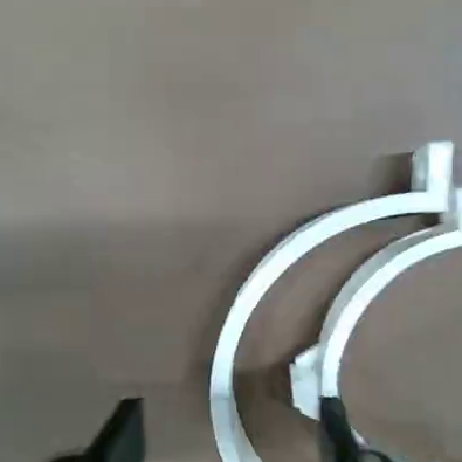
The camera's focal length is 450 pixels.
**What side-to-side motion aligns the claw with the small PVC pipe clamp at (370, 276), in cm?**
Right: 5.0cm

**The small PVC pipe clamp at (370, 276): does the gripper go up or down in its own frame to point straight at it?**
Up

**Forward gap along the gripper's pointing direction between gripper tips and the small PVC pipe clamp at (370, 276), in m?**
0.018m

